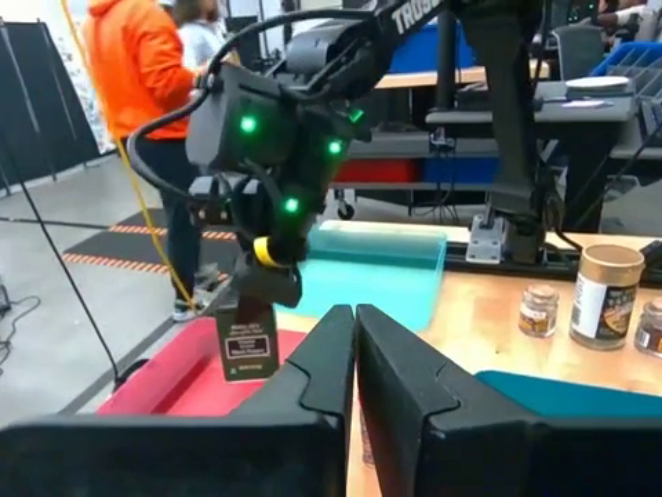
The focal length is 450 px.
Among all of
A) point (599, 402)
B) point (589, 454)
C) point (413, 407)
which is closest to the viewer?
point (589, 454)

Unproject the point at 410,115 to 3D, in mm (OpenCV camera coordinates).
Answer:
(463, -786, 2670)

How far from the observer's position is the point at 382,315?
99 millimetres

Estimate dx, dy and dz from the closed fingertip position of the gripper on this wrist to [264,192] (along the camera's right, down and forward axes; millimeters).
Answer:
(-62, -68, 270)

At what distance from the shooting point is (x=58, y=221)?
387.4 cm

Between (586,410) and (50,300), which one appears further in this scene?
(50,300)

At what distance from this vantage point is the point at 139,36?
1.494 meters

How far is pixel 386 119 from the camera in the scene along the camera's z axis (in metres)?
2.721

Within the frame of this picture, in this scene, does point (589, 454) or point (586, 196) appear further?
point (586, 196)

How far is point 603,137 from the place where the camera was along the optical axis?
104.1 centimetres

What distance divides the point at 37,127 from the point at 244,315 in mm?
5904

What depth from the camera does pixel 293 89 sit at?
1.123ft

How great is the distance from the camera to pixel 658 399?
0.369 m

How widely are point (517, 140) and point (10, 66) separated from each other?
5936mm

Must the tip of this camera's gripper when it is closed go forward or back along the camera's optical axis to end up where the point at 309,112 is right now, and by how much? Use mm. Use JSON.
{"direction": "forward", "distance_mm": 238}

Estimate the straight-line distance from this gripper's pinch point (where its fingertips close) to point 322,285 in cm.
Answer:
61.0

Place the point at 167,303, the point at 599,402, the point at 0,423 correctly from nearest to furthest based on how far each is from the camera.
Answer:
1. the point at 599,402
2. the point at 0,423
3. the point at 167,303

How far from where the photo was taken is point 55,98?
5.292 m

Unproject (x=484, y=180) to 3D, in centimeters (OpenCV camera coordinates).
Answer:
(78.8, -35.2, 234.3)

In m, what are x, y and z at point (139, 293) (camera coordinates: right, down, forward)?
(-1.119, 0.262, 2.554)

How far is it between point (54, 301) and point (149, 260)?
2.047 feet

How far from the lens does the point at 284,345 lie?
507 mm

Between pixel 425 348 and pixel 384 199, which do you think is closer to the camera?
pixel 425 348

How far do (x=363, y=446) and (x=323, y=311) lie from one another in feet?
0.787

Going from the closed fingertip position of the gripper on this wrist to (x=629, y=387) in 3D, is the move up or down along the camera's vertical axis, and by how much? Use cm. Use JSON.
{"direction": "down", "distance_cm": 12.4}

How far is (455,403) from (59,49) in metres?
6.697

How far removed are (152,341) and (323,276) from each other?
5.394 feet
